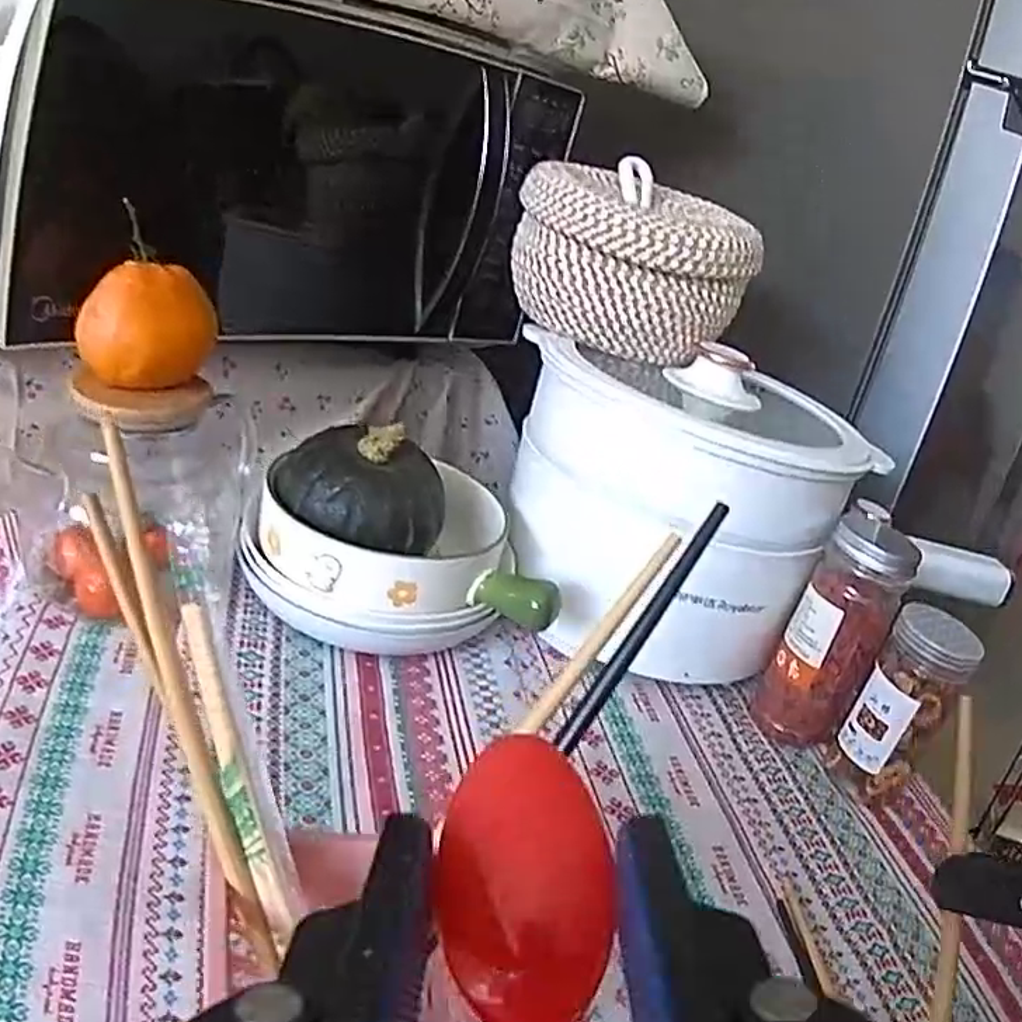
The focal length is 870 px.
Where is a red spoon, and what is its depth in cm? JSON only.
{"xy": [524, 865], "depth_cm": 11.7}
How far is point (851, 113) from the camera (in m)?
0.631
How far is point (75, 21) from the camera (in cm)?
35.4
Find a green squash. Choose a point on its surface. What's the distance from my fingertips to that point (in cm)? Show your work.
Where the fingertips would meet: pixel (519, 849), depth: about 13.1 cm
Green squash: pixel (360, 485), depth: about 46.2 cm
Forward = object depth - fingertip depth = 46.2 - 13.1 = 33.1 cm
Right of the fingertips: about -8.7 cm
Down from the fingertips: about -11.1 cm
Straight-line distance = sqrt(forward^2 + right^2 + down^2) = sqrt(33.1^2 + (-8.7)^2 + (-11.1)^2) = 36.0 cm
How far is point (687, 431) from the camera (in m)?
0.452
